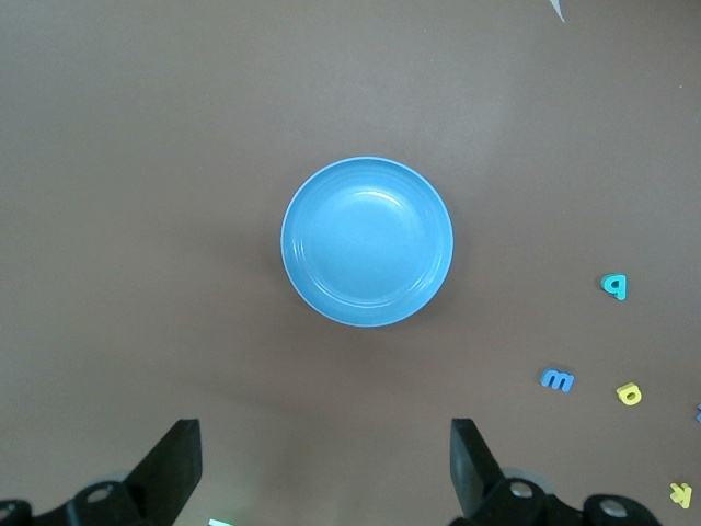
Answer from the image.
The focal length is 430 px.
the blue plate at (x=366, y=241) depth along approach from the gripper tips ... 0.35 m
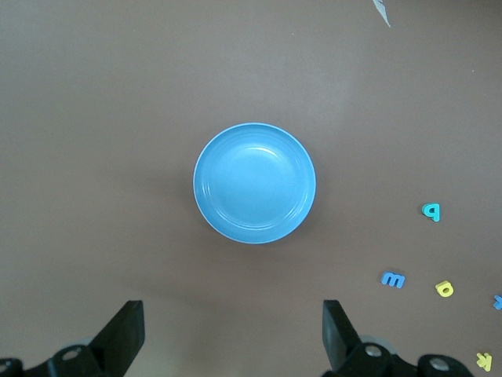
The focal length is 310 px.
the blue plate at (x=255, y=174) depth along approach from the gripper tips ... 0.35 m
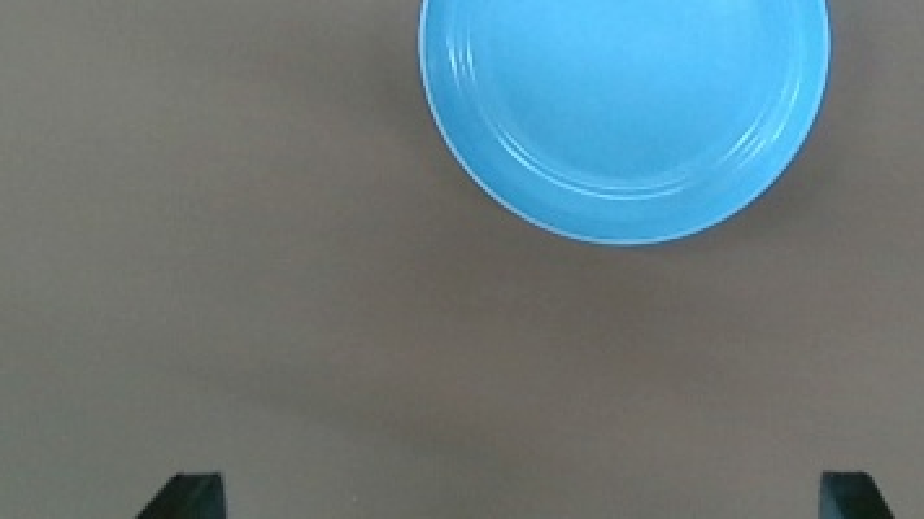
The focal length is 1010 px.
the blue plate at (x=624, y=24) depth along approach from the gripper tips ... 0.34 m
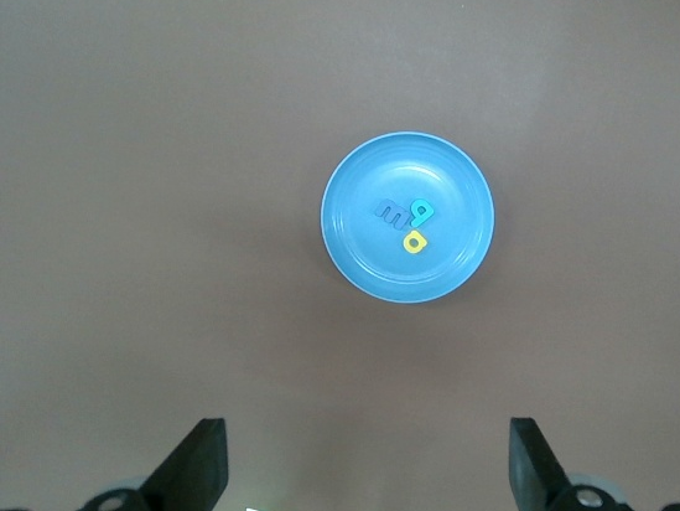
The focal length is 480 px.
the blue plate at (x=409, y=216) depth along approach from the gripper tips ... 0.41 m
